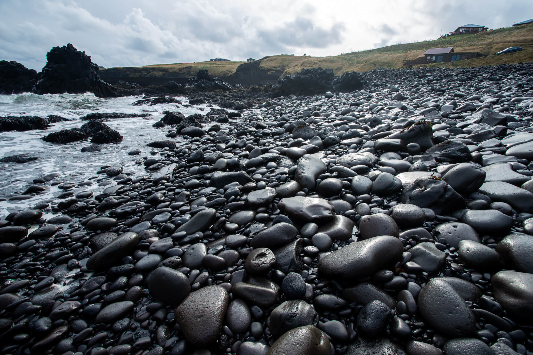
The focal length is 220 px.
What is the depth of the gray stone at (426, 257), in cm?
188.8
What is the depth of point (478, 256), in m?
1.770
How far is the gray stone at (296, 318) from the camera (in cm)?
157.5
